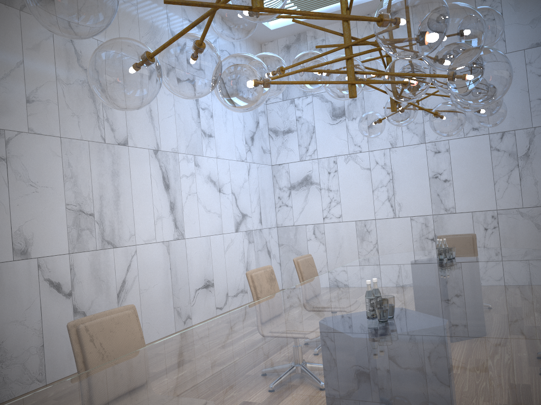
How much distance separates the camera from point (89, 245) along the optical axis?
17.1 ft

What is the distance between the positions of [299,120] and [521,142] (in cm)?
388

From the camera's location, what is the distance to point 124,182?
5.78 m

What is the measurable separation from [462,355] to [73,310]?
4245 millimetres

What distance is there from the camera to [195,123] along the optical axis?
7236 mm

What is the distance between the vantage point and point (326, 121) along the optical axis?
8921 mm

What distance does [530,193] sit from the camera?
7396 mm

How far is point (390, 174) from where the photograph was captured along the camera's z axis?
27.5ft

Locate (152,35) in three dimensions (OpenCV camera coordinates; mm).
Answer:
(-1644, -2328, 6522)

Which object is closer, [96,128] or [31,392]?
[31,392]

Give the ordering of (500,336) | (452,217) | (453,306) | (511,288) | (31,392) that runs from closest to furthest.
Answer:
1. (500,336)
2. (453,306)
3. (511,288)
4. (31,392)
5. (452,217)

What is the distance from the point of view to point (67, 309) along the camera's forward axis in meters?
4.88

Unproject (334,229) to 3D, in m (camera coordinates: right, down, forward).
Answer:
(1.22, 0.51, 8.87)

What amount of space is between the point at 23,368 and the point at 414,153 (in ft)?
21.7

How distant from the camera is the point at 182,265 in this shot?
6.63 m

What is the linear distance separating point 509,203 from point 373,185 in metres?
2.23

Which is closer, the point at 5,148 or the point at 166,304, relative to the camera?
the point at 5,148

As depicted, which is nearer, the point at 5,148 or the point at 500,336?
the point at 500,336

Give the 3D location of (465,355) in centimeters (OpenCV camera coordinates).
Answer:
(77, 60, 184)

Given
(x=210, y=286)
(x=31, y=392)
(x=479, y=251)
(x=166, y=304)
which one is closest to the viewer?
(x=31, y=392)

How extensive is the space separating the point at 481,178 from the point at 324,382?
6.94m

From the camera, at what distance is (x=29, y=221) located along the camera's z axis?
181 inches

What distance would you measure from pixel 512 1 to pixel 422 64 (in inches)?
241
